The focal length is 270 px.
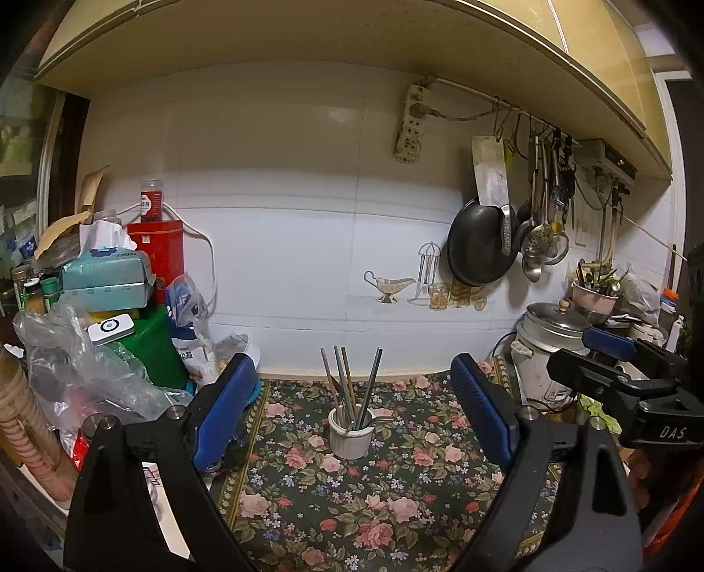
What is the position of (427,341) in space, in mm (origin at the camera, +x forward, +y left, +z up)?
(735, -213, -163)

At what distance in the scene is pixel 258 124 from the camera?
0.526 meters

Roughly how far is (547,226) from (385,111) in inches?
20.14

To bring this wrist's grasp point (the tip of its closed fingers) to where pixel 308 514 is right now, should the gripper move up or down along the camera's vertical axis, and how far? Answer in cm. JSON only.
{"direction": "down", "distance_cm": 35.7}

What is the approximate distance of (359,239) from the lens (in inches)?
24.89

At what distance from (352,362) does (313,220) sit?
38.8 cm

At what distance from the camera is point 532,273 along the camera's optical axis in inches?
25.52

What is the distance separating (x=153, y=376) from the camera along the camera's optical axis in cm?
39.0

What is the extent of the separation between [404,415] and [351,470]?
22.2cm

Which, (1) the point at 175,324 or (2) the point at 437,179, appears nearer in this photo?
(1) the point at 175,324

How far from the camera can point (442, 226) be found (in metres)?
0.649

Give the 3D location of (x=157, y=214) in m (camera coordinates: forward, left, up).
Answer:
(0.494, 0.454, 0.161)

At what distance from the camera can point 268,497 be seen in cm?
35.1

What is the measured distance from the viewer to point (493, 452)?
6.5 centimetres

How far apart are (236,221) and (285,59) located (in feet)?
1.412

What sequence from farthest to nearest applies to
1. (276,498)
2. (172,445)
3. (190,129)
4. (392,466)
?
(190,129) → (392,466) → (276,498) → (172,445)

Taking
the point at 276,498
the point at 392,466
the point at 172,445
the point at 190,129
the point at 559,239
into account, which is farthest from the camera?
the point at 559,239

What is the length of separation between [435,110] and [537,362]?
0.686 meters

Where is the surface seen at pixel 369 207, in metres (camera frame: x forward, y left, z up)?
(0.615, -0.039, 0.179)

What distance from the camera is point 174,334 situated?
454 millimetres

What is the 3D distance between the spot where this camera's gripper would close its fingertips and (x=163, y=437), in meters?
0.094

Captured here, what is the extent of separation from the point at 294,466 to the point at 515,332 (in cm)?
74.8

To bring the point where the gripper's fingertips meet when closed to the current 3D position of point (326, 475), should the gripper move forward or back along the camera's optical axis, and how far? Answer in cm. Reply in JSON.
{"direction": "forward", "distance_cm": 29.2}

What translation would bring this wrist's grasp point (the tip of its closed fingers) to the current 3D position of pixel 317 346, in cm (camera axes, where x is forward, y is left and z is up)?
(56.4, 9.1, -12.9)

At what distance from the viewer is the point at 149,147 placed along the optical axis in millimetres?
488

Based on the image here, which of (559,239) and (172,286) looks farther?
(559,239)

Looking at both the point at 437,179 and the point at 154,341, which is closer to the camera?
the point at 154,341
